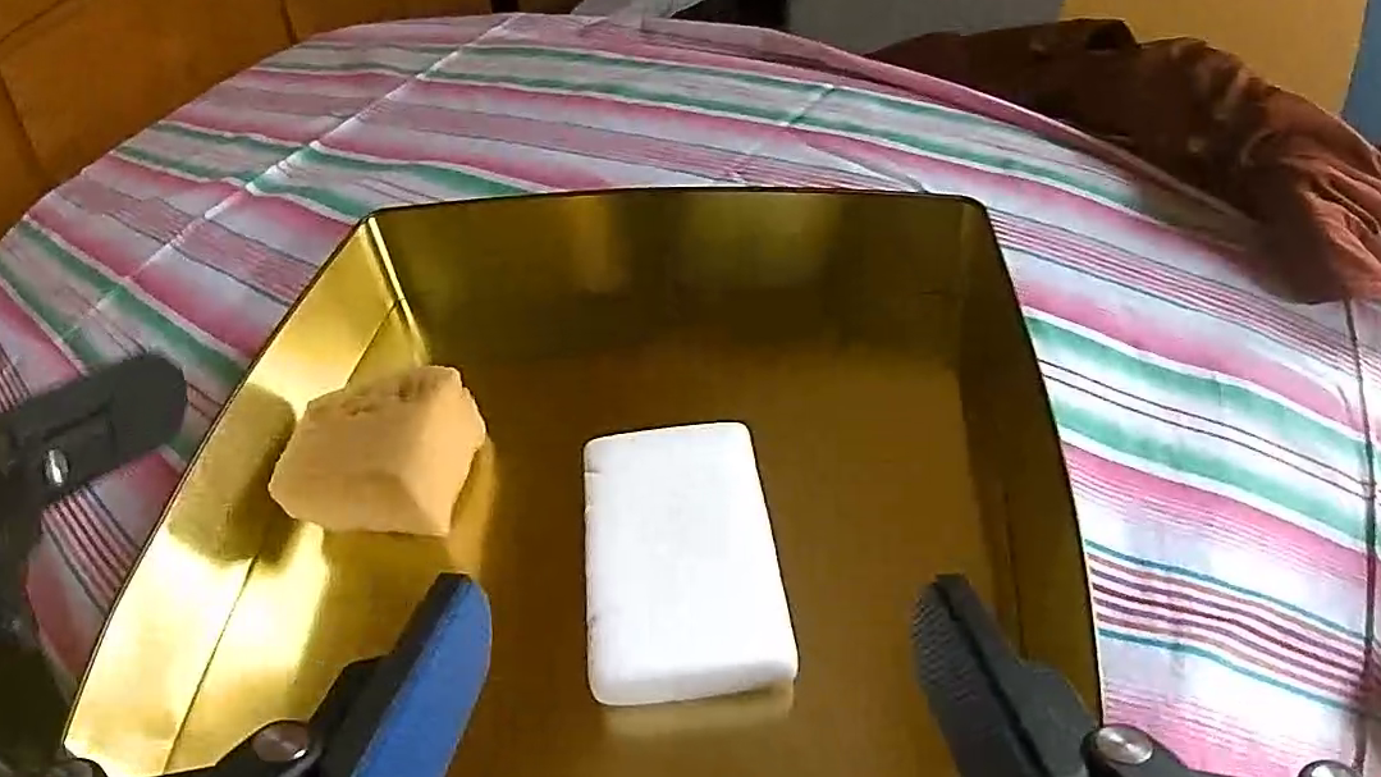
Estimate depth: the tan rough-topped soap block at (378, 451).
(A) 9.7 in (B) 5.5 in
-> A
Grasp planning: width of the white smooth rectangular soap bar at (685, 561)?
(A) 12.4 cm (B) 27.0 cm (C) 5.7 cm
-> C
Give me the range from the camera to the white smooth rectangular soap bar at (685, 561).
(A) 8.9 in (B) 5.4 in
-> A
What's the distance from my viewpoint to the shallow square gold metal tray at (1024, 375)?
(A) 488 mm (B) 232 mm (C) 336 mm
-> B
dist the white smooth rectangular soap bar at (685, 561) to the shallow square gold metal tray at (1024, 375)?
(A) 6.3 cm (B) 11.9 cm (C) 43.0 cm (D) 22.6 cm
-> B
